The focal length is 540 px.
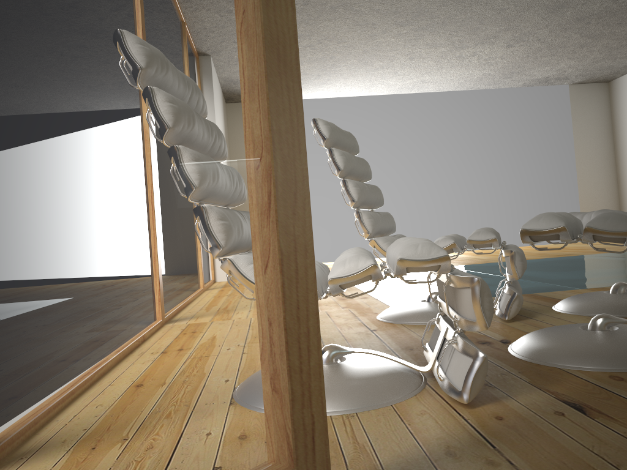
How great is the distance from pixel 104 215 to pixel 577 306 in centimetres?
226

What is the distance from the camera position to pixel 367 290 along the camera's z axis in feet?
12.7

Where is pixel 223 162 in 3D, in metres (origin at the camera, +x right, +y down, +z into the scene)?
(-0.12, -0.08, 0.74)

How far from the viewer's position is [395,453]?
40.5 inches

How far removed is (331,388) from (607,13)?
5724 millimetres

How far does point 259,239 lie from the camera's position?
2.58 feet

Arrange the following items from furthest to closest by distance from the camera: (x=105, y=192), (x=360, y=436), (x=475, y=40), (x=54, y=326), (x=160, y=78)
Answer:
1. (x=475, y=40)
2. (x=360, y=436)
3. (x=160, y=78)
4. (x=105, y=192)
5. (x=54, y=326)

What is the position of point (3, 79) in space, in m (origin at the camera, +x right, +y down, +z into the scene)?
(-0.31, -0.14, 0.54)

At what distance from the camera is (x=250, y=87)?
796 mm

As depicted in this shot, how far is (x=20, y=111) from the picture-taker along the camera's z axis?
0.55 meters

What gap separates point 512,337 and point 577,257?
3.84m

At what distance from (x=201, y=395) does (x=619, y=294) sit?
7.31 feet

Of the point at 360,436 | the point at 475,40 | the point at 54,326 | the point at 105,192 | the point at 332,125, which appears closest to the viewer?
the point at 54,326

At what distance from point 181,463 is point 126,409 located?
0.36 feet

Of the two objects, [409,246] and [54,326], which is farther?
[409,246]

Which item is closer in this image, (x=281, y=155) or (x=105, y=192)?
(x=105, y=192)

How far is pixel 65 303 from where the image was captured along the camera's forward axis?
0.56 meters

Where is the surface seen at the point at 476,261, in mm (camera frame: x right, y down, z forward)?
(1788, 465, 5971)

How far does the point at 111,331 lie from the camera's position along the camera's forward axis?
0.60 meters

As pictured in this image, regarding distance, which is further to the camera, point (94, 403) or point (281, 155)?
point (281, 155)

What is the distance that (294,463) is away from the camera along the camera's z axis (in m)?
0.79

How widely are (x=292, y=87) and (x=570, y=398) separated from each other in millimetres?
979

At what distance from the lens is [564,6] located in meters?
5.27
